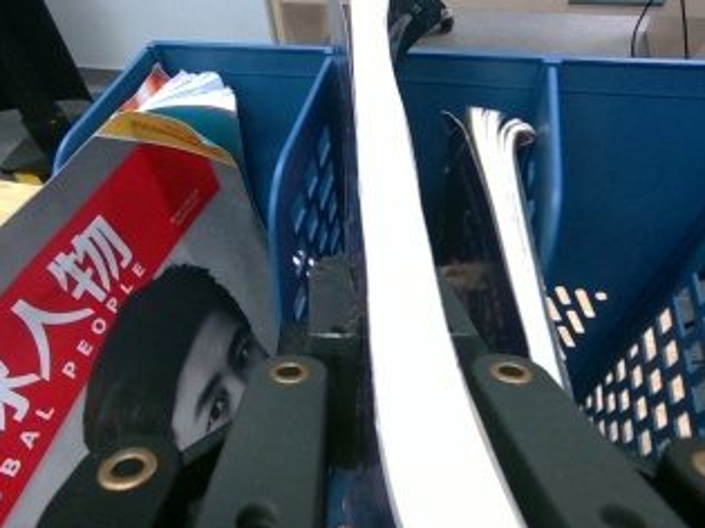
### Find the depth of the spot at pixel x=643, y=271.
~25.6 cm

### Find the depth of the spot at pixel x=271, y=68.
~20.4 cm

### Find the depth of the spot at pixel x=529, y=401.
~6.6 cm

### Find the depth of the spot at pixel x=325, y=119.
~19.1 cm

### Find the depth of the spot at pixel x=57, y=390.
~17.4 cm

